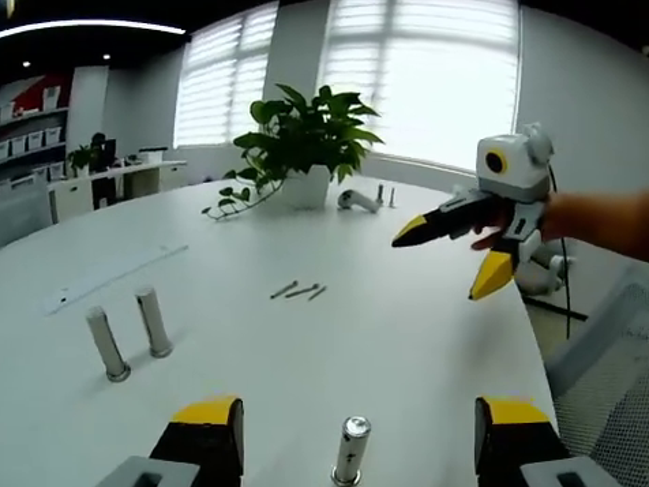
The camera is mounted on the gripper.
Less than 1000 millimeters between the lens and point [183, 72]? no
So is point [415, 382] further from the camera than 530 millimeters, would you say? no
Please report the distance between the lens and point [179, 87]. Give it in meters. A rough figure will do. 3.35 meters
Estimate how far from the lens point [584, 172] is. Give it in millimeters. 1474 millimeters
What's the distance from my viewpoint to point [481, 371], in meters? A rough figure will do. 0.23 meters
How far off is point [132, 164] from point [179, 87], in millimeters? 1396 millimeters
